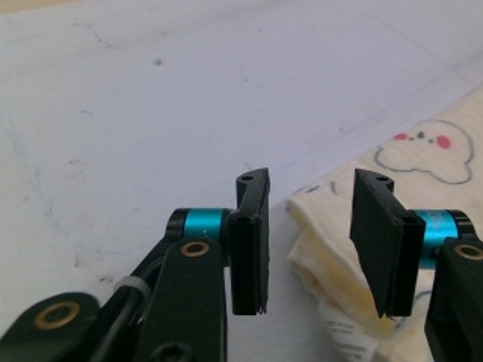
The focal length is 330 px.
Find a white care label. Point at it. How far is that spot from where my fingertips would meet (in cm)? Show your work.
Where the fingertips would meet: pixel (307, 202), depth ≈ 11.4 cm
White care label: pixel (355, 343), depth ≈ 12.0 cm
Forward = object depth - fingertip depth = 12.0 - 11.4 = 0.6 cm
Right of the fingertips ≈ 1.8 cm
Down from the fingertips ≈ 5.2 cm
Total distance = sqrt(forward^2 + right^2 + down^2) = sqrt(0.6^2 + 1.8^2 + 5.2^2) = 5.5 cm
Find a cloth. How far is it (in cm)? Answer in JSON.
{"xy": [477, 162], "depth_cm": 16.8}
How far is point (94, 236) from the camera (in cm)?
14.4
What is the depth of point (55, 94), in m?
0.188
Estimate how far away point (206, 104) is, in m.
0.200
